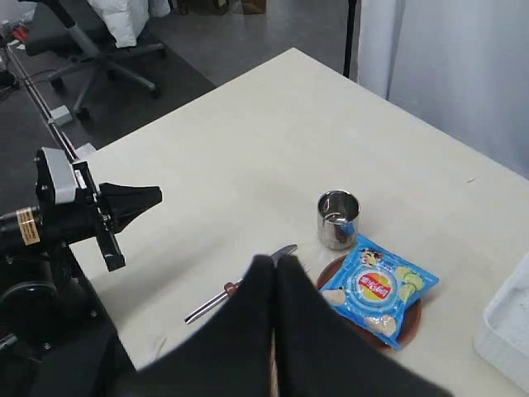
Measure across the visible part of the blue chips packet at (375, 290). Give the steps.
Physical size ≈ 11.8 cm
Opposite edges: (357, 324), (396, 254)
Size in pixels = √((396 - 357)² + (324 - 254)²) = 80 px
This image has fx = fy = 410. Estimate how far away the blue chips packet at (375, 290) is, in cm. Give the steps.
Depth = focal length · physical size / size in pixels = 410 · 11.8 / 80 = 60.5 cm
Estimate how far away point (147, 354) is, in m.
0.596
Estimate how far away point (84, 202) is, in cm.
50.7
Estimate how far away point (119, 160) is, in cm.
87.2
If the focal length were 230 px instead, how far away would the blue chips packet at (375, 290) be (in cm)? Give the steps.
Depth = focal length · physical size / size in pixels = 230 · 11.8 / 80 = 33.9 cm
